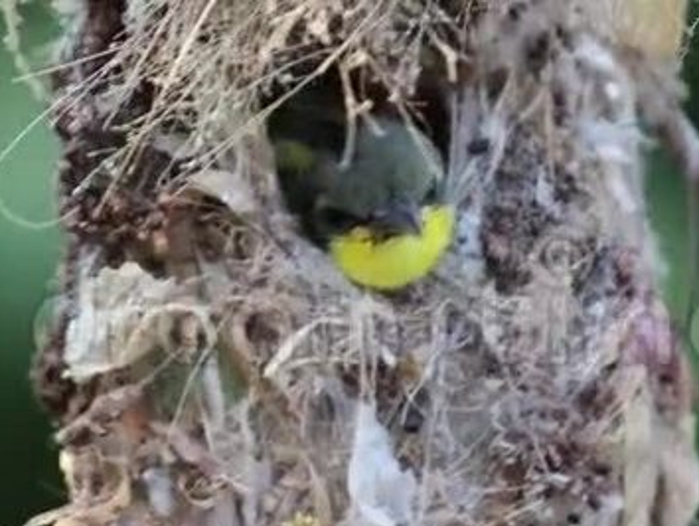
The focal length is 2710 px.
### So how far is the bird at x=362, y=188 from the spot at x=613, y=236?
Looks like 0.035 m.

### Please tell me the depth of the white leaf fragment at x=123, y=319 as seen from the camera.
Somewhere near 0.361 m.

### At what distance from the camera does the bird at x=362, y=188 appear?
Somewhere near 0.376 m.

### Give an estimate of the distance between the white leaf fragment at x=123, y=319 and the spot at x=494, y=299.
Roughly 0.050 m.

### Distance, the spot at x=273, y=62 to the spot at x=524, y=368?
roughly 0.053 m

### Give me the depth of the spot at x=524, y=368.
That's 0.361 m.

